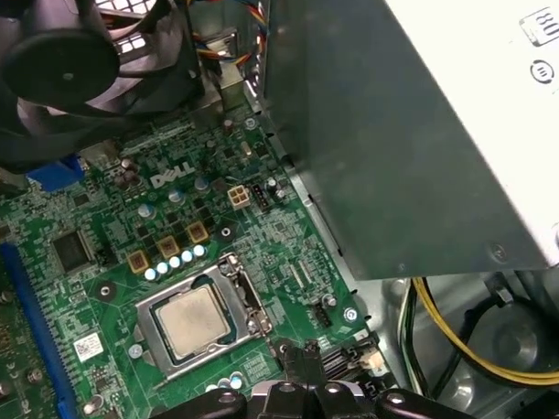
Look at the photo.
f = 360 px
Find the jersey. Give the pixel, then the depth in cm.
no jersey in view
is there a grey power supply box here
yes
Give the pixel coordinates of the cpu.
x=194, y=321
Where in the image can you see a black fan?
x=66, y=58
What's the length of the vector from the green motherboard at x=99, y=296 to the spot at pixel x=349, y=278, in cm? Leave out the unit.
15
